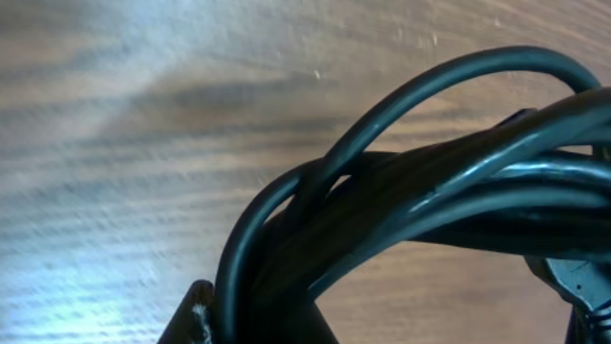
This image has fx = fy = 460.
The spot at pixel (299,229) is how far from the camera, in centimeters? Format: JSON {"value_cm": 8.9}
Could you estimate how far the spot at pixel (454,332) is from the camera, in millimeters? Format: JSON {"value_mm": 305}
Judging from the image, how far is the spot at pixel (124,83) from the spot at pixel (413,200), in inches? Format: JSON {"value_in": 5.2}
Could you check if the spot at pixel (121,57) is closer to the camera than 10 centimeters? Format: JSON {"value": false}
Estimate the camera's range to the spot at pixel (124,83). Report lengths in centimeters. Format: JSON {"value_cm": 17.0}
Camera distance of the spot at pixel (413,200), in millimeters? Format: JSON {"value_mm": 80}
